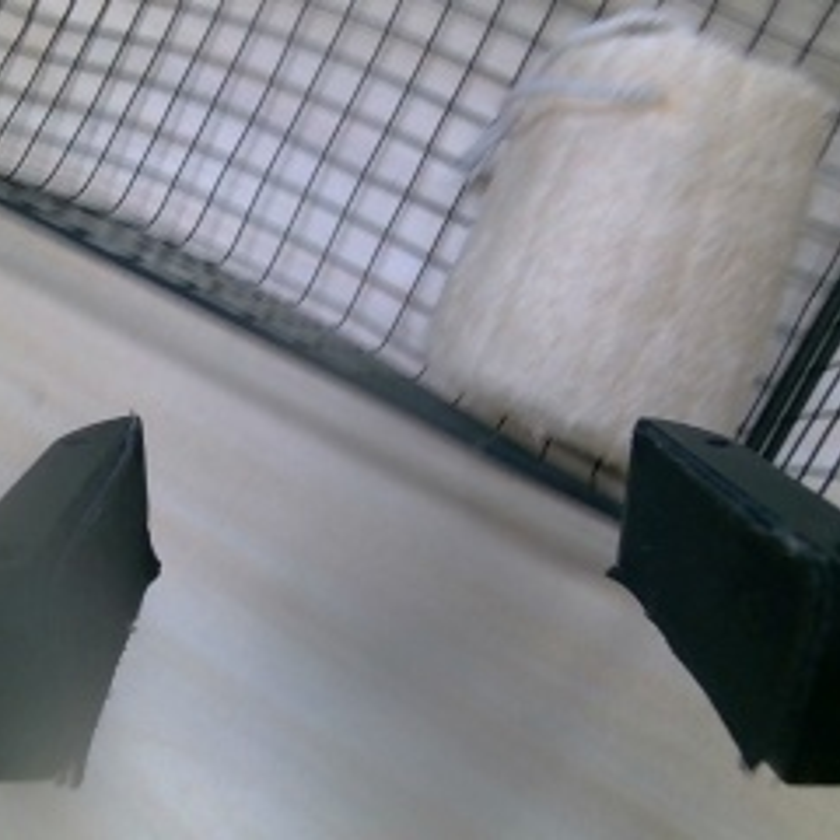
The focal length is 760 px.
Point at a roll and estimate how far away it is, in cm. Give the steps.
Pixel: (628, 246)
Opposite edges: (480, 196), (781, 288)
Size in pixels = sqrt((781 - 480)^2 + (288 - 196)^2) = 315 px
True size: about 5.8 cm
Depth = focal length * true size / size in pixels = 760 * 5.8 / 315 = 14.0 cm
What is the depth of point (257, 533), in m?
0.217
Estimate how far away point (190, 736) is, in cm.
22.0
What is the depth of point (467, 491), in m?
0.203
